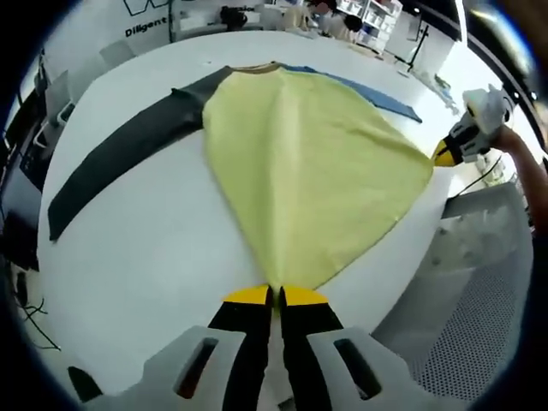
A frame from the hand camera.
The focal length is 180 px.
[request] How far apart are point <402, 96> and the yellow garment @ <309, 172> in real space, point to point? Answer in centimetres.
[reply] about 60.7 cm
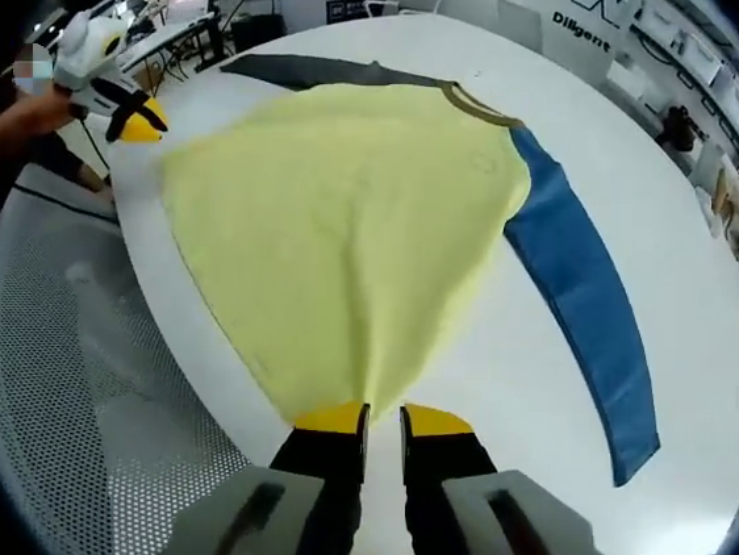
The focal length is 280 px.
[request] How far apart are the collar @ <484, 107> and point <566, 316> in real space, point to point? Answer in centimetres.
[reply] about 30.7 cm
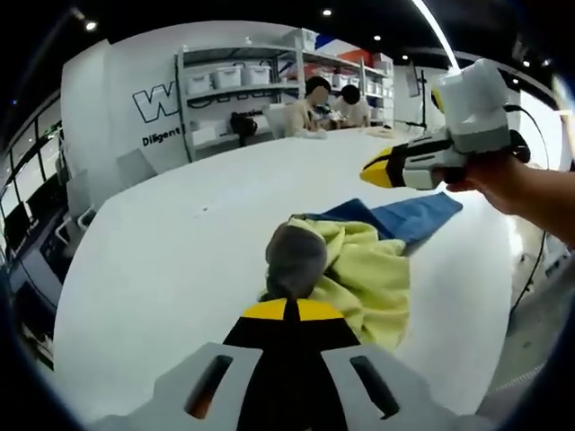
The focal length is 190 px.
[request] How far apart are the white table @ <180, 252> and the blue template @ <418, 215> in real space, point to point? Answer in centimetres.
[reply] about 45.6 cm
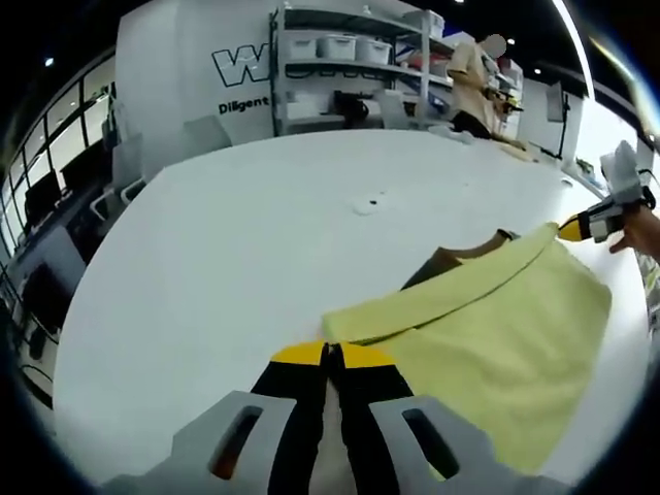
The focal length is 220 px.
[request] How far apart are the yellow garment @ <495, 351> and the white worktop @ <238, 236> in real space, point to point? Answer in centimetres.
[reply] about 26.5 cm
